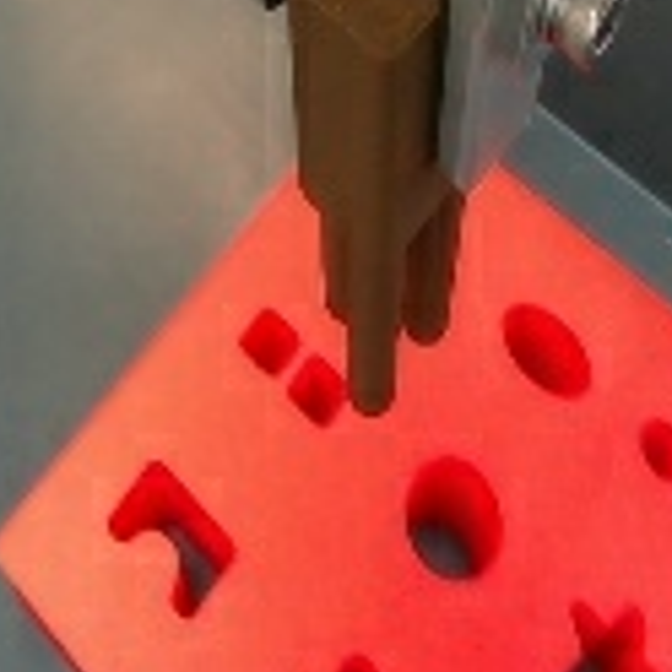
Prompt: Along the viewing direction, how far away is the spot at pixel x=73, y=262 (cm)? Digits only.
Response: 40.5

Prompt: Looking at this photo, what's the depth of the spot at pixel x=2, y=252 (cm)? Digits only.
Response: 40.4

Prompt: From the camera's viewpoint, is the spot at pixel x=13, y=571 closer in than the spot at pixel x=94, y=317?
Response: yes

